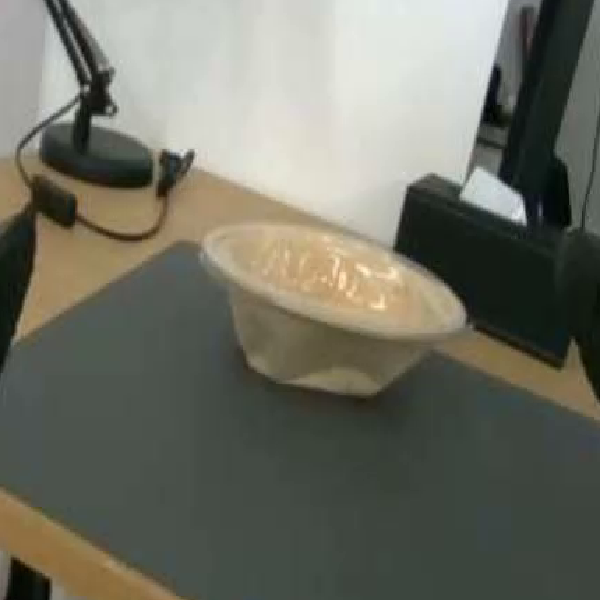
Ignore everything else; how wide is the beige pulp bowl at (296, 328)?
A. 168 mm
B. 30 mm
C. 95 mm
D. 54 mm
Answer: A. 168 mm
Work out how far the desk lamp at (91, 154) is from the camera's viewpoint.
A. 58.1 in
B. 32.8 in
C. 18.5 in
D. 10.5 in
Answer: B. 32.8 in
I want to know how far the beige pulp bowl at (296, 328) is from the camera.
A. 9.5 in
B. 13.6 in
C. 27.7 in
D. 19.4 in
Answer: D. 19.4 in
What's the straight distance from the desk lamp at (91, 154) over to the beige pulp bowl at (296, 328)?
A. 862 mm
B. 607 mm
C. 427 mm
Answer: C. 427 mm
